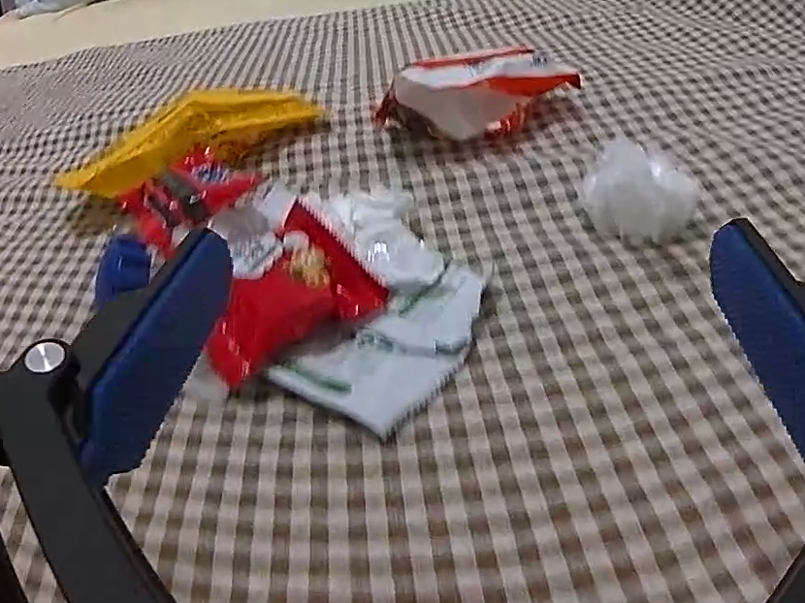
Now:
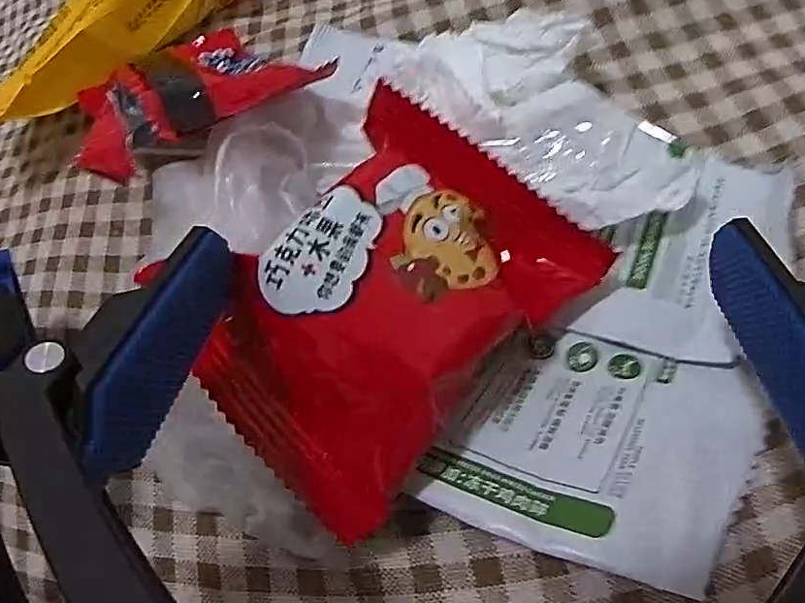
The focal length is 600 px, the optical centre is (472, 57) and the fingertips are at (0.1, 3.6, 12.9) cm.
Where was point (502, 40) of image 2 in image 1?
[366, 198]
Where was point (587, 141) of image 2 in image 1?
[392, 246]
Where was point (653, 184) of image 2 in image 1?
[420, 270]
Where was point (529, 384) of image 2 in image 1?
[336, 346]
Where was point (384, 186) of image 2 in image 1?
[287, 238]
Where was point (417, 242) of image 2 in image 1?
[296, 263]
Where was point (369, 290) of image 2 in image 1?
[270, 276]
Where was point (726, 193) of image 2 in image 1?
[465, 285]
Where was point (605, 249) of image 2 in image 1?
[387, 293]
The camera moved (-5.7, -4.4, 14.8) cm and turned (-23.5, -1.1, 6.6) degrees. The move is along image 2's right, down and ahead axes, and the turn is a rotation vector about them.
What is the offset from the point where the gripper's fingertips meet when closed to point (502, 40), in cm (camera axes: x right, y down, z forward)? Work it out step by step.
Same point in image 1: (366, 198)
Lens distortion: small
Without the rotation = (366, 198) rotated by (23.5, 1.1, -6.6) degrees = (382, -41)
Shift in x = 382 - 502 = -120 px
Pixels from centre = 382 - 472 = -90 px
Depth = (focal length × move right - pixels from centre × move ahead) / shift = (600 × (-5.7) - (-90) × 14.8) / (-120) = (-3420 - (-1332)) / (-120) = -2088 / (-120) = 17.4 cm
Right of the camera = (x - centre x) × depth / focal length = (502 - 472) × 17.4 / 600 = 0.9 cm
Down from the camera = (y - centre y) × depth / focal length = (40 - 57) × 17.4 / 600 = -0.5 cm
Offset = (right, down, depth) - fingertips = (0.9, -0.5, 17.4) - (0.1, 3.6, 12.9) = (0.8, -4.1, 4.5) cm
Between the fingers? no
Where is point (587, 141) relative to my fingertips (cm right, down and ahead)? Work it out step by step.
Same point in image 1: (392, 246)
Lens distortion: small
Without the rotation = (392, 246) rotated by (23.5, 1.1, -6.6) degrees = (414, 1)
Shift in x = 414 - 587 = -173 px
Pixels from centre = 414 - 472 = -58 px
Depth = (focal length × move right - pixels from centre × move ahead) / shift = (600 × (-5.7) - (-58) × 14.8) / (-173) = (-3420 - (-858.4)) / (-173) = -2561.6 / (-173) = 14.8 cm
Right of the camera = (x - centre x) × depth / focal length = (587 - 472) × 14.8 / 600 = 2.8 cm
Down from the camera = (y - centre y) × depth / focal length = (141 - 57) × 14.8 / 600 = 2.1 cm
Offset = (right, down, depth) - fingertips = (2.8, 2.1, 14.8) - (0.1, 3.6, 12.9) = (2.7, -1.5, 1.9) cm
Between the fingers? no
